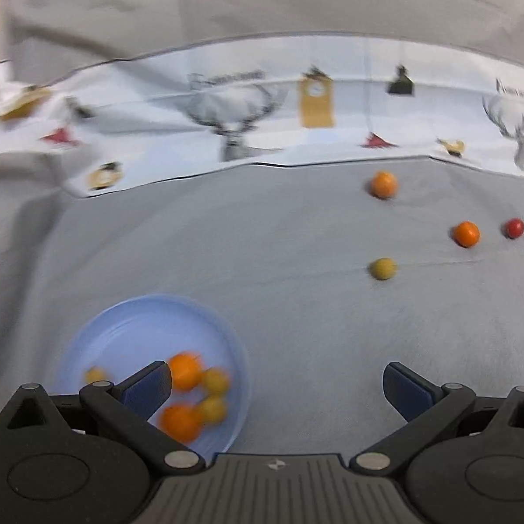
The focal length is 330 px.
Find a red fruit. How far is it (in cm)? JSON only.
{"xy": [513, 228], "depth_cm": 40.7}
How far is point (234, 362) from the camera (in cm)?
29.3
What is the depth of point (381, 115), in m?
0.545
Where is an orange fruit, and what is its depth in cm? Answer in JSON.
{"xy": [384, 185], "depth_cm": 43.6}
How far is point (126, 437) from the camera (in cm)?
6.4
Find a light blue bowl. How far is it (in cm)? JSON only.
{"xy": [114, 326], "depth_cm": 31.7}
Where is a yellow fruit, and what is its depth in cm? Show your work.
Pixel: (383, 268)
Opposite edges: (369, 274), (397, 264)
Apparent size = √((397 − 369)² + (274 − 264)²) = 30 px
True size ≈ 3.5 cm
Depth = focal length × true size ÷ apparent size = 330 × 3.5 ÷ 30 = 38.5 cm
